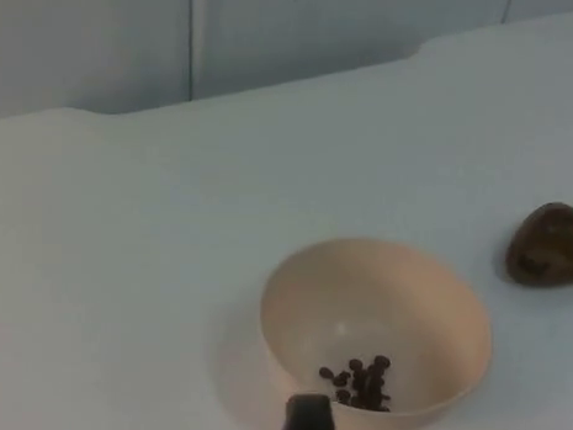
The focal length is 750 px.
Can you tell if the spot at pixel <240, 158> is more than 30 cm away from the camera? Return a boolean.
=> true
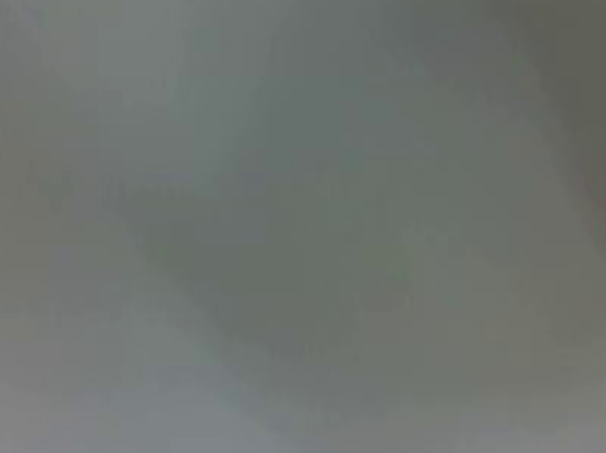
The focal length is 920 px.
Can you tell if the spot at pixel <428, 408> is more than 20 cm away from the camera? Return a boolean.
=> true
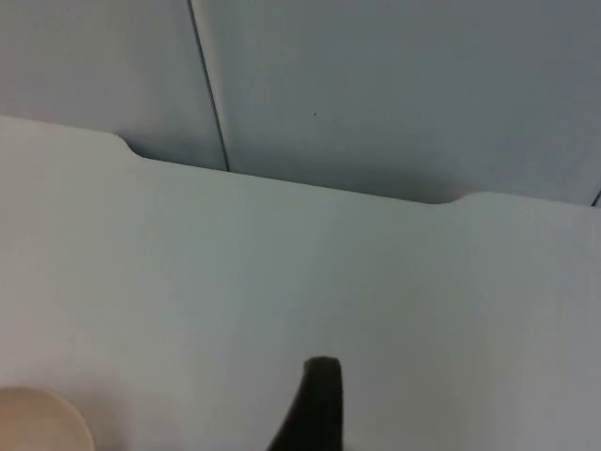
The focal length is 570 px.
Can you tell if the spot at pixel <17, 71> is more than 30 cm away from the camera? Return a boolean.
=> true
